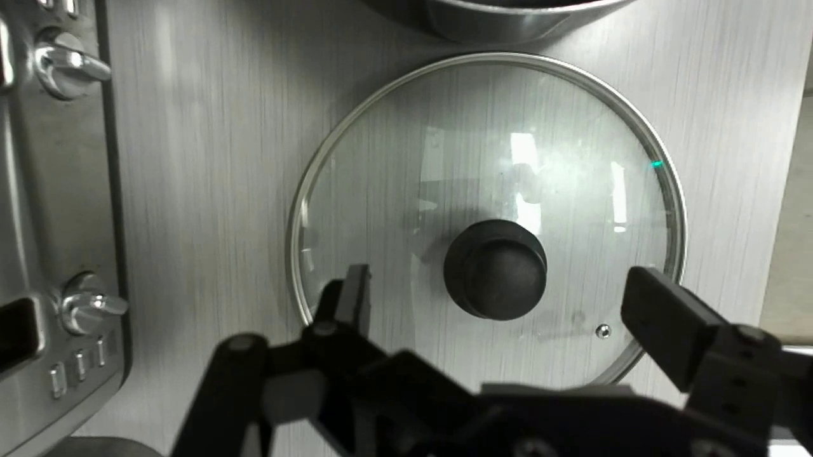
[request] Not the pixel distance, the real one: how far is the dark knob located at (495, 264) from the lid located at (490, 186)? Answer in a sentence.
[reply] That's roughly 64 millimetres.
[request] What width must the gripper clear to close on the dark knob located at (495, 264)? Tell me briefly.
[reply] 58 millimetres or so.
[request] Quick one: depth of the dark knob located at (495, 264)? Answer in a sentence.
[reply] I'd say 259 millimetres.
